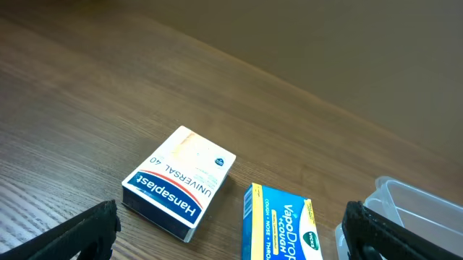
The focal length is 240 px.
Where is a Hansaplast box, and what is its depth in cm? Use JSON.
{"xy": [181, 183], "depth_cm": 23.2}
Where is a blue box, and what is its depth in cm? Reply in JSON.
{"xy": [281, 227], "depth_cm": 24.6}
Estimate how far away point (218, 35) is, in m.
0.590
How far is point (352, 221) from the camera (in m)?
0.088
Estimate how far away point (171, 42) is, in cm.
55.6
